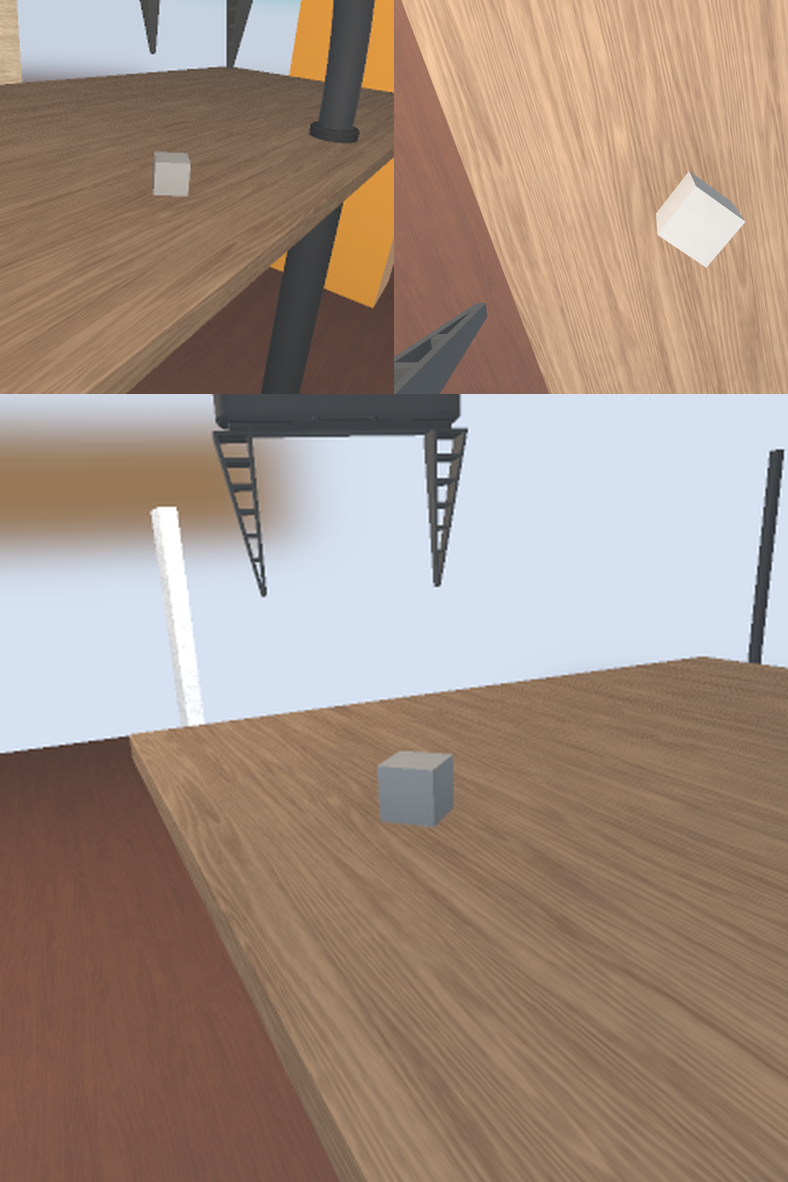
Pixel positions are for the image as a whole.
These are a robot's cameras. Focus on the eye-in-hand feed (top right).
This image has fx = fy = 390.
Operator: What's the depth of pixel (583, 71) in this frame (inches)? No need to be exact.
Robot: ~10 in
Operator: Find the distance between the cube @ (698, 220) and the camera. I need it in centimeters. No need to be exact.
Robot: ~23 cm
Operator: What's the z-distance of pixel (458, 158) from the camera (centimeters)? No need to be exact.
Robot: ~125 cm
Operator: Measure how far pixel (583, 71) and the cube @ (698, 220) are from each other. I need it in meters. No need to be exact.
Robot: ~0.12 m
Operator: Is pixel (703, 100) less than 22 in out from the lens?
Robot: yes
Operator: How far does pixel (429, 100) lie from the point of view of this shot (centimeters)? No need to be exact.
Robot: ~121 cm
